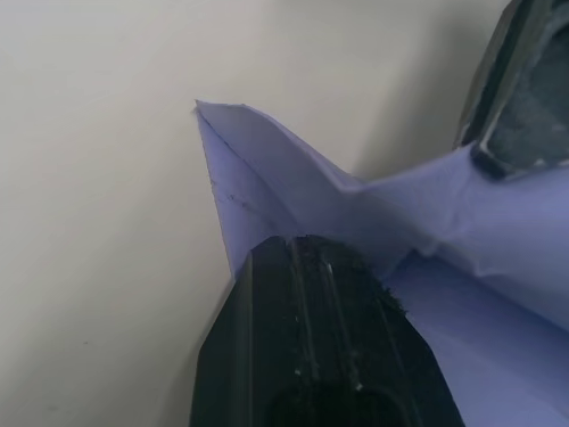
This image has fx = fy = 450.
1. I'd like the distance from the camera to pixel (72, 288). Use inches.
approximately 3.5 inches
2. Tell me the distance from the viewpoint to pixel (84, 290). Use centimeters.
approximately 8.9 centimeters
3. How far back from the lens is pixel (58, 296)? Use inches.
approximately 3.5 inches
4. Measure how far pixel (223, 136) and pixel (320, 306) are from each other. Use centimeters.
approximately 5.6 centimeters
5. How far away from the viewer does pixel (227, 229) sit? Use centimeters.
approximately 9.6 centimeters
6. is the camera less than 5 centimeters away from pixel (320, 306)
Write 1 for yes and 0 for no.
0
